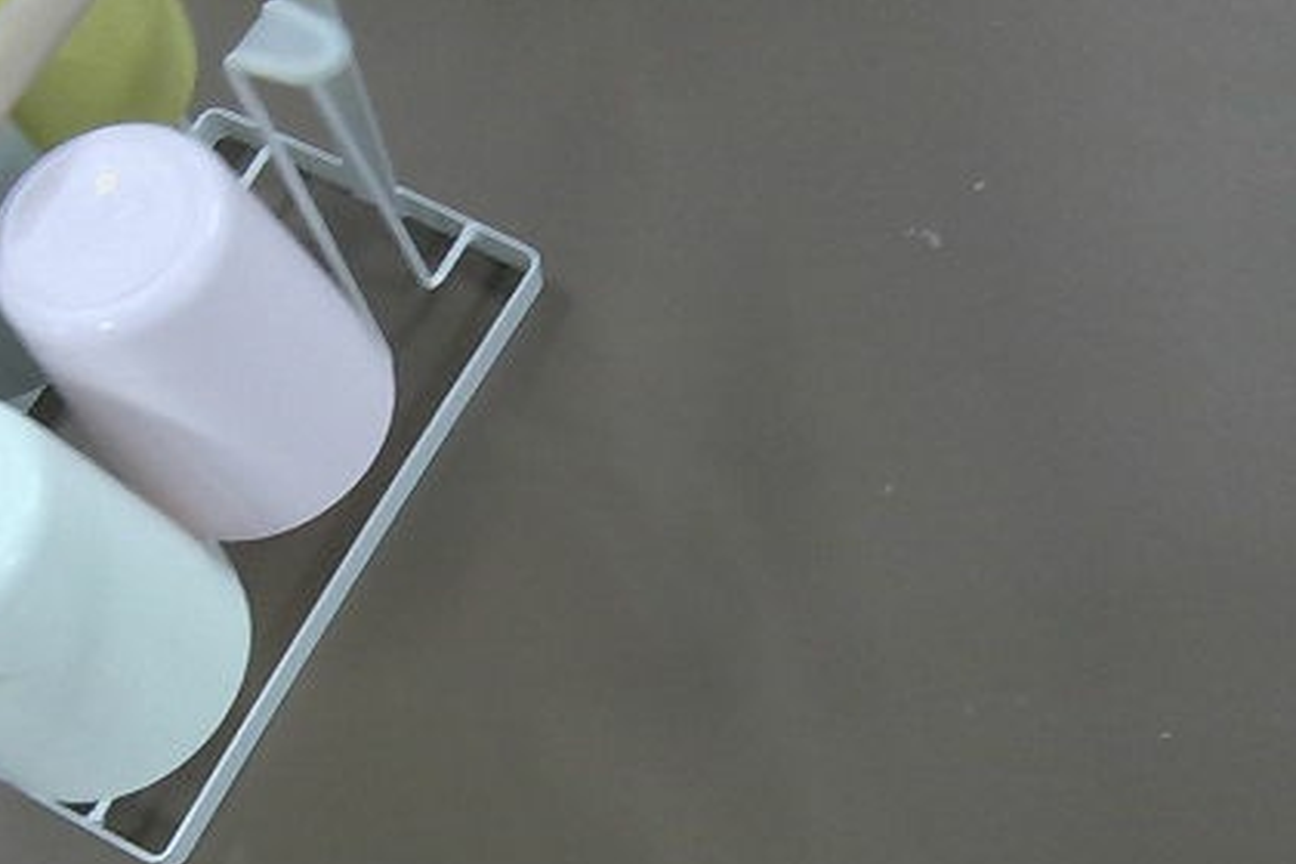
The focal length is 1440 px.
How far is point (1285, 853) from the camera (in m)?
0.403
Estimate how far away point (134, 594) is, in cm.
31.1
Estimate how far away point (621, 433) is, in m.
0.455
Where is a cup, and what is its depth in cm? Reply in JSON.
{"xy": [211, 359], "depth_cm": 31.3}
